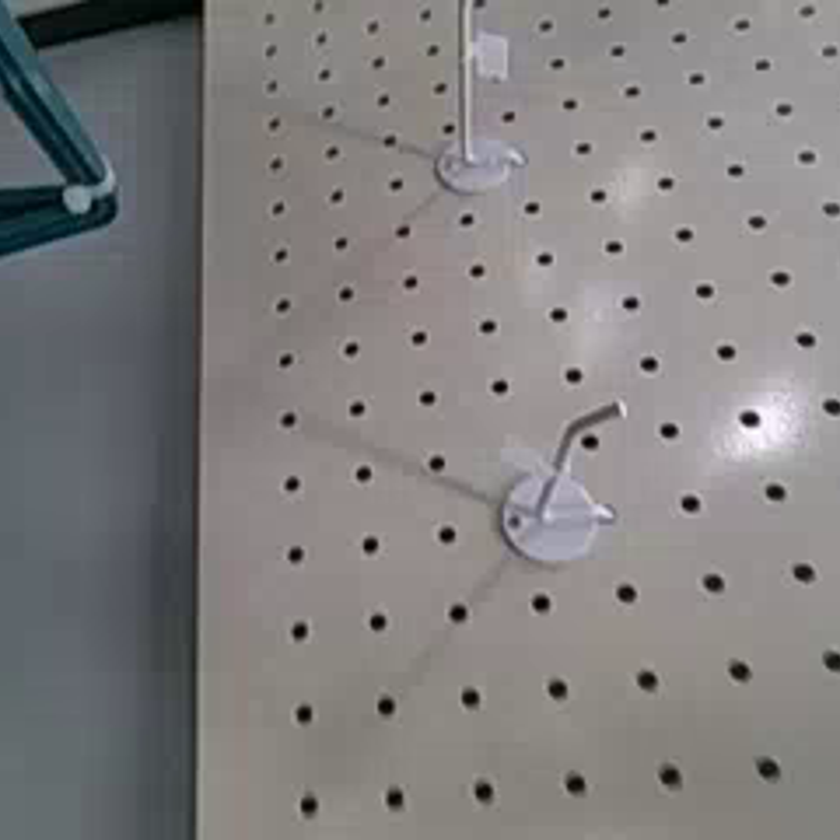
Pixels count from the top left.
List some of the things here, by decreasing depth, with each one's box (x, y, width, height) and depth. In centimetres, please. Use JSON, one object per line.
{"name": "white metal hook", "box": [438, 0, 87, 192], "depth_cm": 35.2}
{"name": "white metal hook", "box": [500, 402, 126, 162], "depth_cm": 27.2}

